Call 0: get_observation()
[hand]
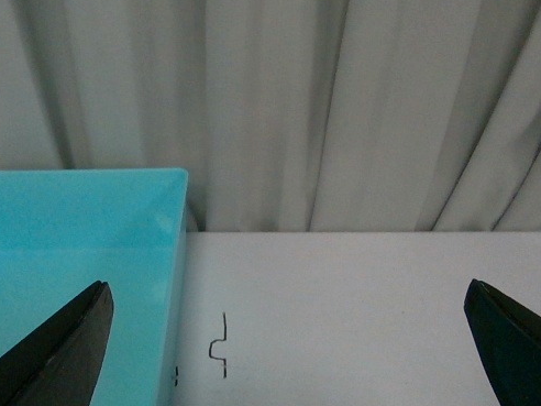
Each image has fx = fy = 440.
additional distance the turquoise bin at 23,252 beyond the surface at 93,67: 8 centimetres
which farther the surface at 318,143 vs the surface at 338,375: The surface at 318,143
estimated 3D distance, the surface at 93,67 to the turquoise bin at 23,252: 23 centimetres
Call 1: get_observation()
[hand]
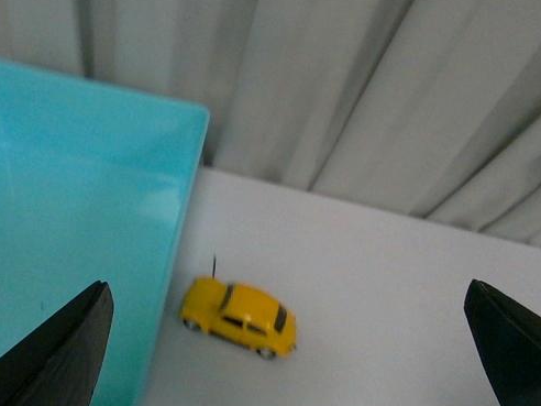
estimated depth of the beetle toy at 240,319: 37 centimetres
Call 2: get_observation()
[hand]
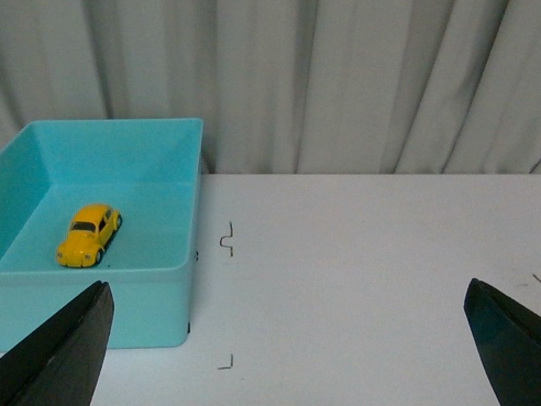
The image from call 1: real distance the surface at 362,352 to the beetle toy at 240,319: 13 centimetres
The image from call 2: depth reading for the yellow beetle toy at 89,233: 46 centimetres
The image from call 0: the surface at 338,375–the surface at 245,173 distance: 22 centimetres
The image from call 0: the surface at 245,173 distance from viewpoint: 48 centimetres
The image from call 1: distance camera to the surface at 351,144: 48 centimetres
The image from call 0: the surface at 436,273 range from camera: 49 centimetres
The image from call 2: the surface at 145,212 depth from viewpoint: 57 centimetres
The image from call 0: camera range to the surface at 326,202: 51 centimetres
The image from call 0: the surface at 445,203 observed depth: 54 centimetres
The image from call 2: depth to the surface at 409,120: 65 centimetres
